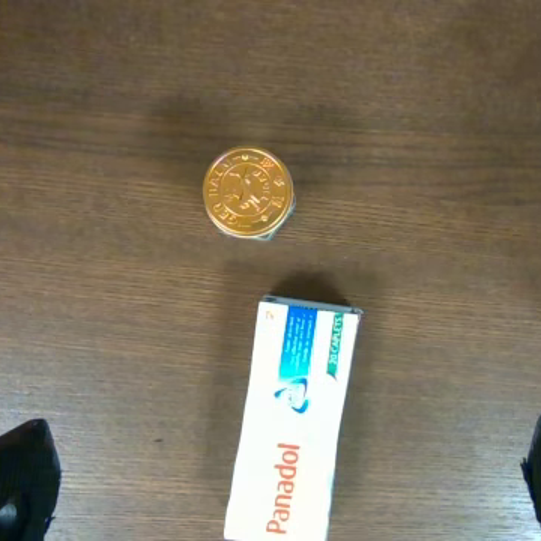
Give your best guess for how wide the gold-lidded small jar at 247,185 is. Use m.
0.040
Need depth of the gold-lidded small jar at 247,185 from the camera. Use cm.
21.3
